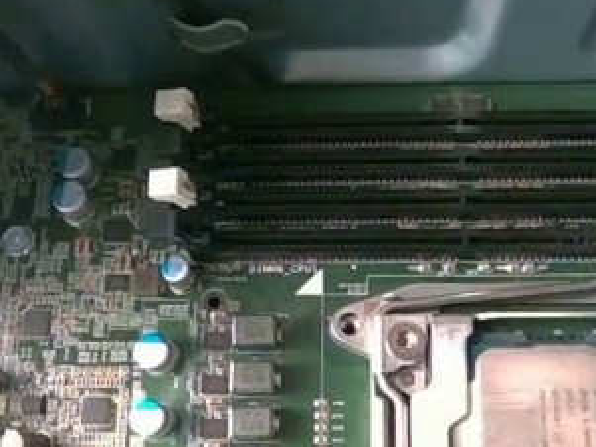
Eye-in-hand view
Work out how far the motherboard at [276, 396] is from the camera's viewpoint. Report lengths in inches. 7.0 inches
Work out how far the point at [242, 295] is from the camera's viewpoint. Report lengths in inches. 7.4 inches
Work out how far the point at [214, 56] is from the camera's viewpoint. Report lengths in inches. 7.7 inches
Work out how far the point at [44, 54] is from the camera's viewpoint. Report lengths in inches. 7.6 inches
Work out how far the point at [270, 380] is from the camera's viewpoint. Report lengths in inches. 6.8 inches
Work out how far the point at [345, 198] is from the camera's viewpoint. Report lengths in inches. 7.5 inches
